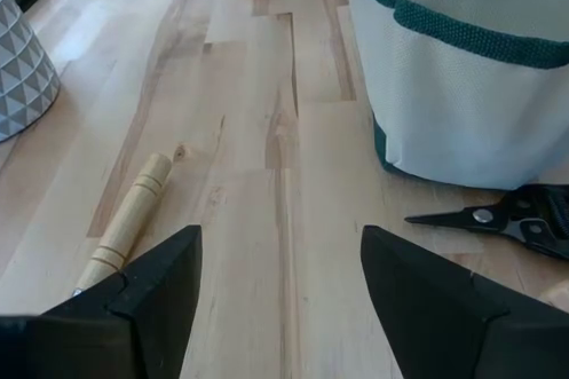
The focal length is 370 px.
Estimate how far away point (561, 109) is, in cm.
13.8
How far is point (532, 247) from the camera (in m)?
0.17
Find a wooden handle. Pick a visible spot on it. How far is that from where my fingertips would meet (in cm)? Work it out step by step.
Where the fingertips would meet: pixel (283, 240), depth ≈ 11.0 cm
Wooden handle: pixel (110, 257), depth ≈ 19.6 cm
Ahead = object depth − fingertip depth = 19.6 − 11.0 = 8.6 cm
Right of the fingertips ≈ -8.4 cm
Down from the fingertips ≈ 2.4 cm
Total distance = √(ahead² + right² + down²) = √(8.6² + (-8.4)² + 2.4²) = 12.3 cm
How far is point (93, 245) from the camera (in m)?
0.22
